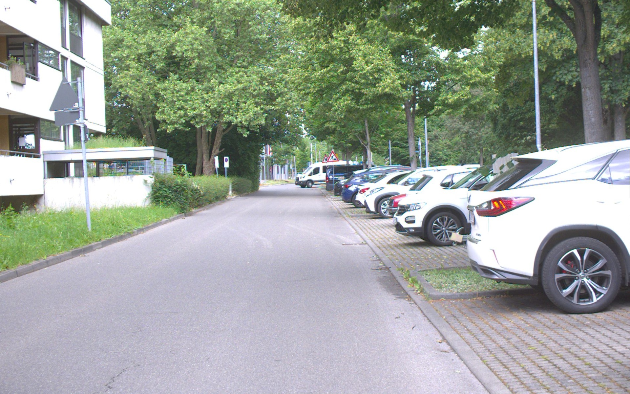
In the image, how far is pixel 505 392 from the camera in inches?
311

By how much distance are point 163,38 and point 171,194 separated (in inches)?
1308

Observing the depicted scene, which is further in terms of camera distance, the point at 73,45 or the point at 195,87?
the point at 195,87

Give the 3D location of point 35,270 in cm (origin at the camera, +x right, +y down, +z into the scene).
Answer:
(-428, 119, 1737)

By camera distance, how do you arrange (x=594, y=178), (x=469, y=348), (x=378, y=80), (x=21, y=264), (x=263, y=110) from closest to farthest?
(x=469, y=348) → (x=594, y=178) → (x=21, y=264) → (x=378, y=80) → (x=263, y=110)

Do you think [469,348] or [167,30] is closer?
[469,348]

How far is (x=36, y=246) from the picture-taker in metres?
19.3

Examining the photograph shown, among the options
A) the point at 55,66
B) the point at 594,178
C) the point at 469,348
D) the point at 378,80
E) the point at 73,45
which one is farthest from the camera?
the point at 73,45

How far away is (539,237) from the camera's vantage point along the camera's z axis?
10965mm

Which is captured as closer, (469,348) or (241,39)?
(469,348)

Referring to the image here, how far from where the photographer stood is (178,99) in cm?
6992

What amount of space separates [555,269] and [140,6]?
62.6m

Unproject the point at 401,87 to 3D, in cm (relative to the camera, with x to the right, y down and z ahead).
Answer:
(276, -329, 3526)

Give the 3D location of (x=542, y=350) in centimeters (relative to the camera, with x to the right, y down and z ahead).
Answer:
(191, 130, 936)

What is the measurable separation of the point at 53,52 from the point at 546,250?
35651 mm

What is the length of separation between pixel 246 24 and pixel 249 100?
21.7 ft

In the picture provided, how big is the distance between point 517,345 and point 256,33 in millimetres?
64438

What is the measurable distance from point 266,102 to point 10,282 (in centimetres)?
5586

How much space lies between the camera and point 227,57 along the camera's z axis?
71794mm

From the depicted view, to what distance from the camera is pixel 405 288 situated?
1527 cm

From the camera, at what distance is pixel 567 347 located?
9.50m

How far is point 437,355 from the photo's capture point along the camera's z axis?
31.8 feet

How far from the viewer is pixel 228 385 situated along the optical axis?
828 centimetres
